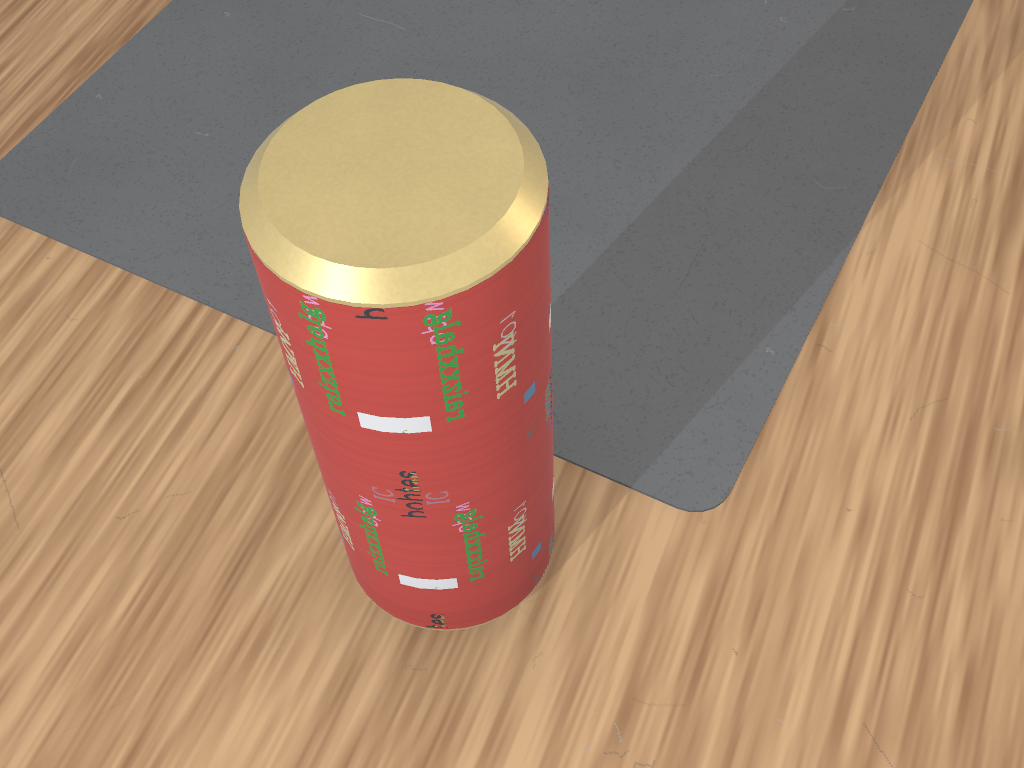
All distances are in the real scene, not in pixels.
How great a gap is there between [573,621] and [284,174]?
0.144 m

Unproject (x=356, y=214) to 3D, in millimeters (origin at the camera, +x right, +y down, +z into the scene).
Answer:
(-25, -28, 196)

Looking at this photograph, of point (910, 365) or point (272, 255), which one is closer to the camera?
point (272, 255)

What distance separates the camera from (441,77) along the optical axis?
1.362 ft

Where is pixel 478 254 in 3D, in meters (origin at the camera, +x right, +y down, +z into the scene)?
(-0.005, -0.021, 0.192)

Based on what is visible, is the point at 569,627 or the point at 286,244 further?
the point at 569,627

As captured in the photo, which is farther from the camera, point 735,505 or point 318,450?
point 735,505

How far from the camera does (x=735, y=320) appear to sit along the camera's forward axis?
0.349 meters

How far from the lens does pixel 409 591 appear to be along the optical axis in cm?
27.7

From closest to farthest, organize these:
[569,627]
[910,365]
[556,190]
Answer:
[569,627] < [910,365] < [556,190]

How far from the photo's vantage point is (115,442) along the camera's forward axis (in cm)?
33.3

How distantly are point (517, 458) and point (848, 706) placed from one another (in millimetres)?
106

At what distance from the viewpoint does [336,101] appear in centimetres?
21.2

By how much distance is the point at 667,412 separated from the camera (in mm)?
331

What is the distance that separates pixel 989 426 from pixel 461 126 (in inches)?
7.51

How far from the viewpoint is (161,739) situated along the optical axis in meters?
0.284

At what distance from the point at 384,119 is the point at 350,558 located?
4.76 inches

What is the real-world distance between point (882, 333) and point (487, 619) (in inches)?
5.67

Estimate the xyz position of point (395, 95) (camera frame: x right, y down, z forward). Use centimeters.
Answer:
(-2.1, -5.1, 21.2)

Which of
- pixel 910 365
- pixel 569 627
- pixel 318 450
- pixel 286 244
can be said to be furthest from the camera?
pixel 910 365

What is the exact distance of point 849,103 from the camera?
0.400 meters

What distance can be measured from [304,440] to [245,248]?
7.5 cm

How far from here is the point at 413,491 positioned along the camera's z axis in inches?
9.36
